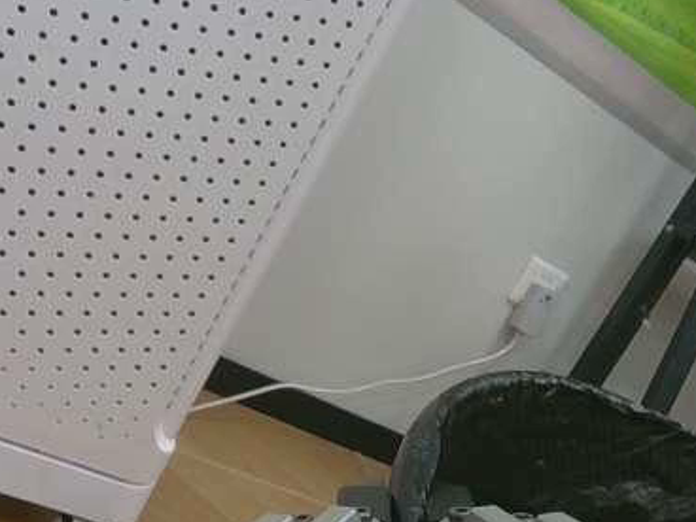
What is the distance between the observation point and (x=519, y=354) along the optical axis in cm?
129.0

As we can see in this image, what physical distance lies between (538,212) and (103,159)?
2.803 feet

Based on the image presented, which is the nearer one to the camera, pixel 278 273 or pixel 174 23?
pixel 174 23

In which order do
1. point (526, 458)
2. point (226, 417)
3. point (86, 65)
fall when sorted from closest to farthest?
1. point (526, 458)
2. point (86, 65)
3. point (226, 417)

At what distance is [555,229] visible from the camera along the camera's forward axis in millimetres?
1247

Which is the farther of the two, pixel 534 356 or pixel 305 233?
pixel 534 356

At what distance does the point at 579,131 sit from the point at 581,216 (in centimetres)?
14.1

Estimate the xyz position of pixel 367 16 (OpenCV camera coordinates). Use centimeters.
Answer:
(1.4, -17.4, 55.0)

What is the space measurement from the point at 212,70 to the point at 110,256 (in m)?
0.150

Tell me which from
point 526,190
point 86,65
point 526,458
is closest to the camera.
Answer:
point 526,458

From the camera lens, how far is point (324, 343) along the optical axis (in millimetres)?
1194

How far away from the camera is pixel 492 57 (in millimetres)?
1145

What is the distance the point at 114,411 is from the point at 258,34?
0.300 meters

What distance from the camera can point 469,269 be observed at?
1.226m

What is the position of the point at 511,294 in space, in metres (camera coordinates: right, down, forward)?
(0.276, 0.057, 1.252)

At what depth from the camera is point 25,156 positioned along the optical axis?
51.1 cm

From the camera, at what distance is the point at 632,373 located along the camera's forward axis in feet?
4.477

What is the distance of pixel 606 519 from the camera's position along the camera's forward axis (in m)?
0.293

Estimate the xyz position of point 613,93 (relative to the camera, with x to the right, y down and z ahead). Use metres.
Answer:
(0.426, -0.267, 1.210)

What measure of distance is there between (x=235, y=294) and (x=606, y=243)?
0.877 meters

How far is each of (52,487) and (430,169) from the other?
763mm

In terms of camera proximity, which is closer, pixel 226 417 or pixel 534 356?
pixel 226 417

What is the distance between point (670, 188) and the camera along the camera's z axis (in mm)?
1284
